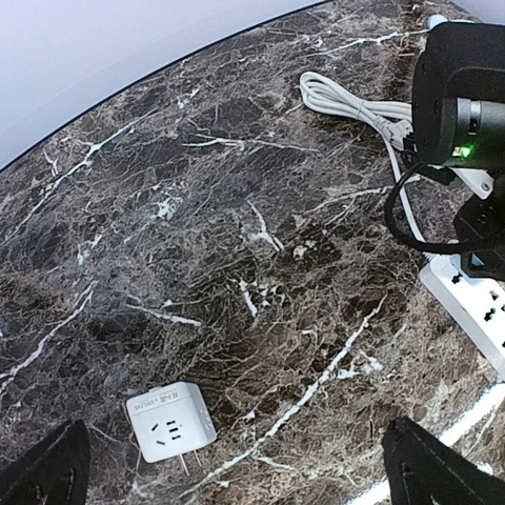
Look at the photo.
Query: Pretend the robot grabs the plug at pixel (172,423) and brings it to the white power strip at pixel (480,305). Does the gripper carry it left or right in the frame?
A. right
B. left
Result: A.
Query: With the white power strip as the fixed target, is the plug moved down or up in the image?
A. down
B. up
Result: B.
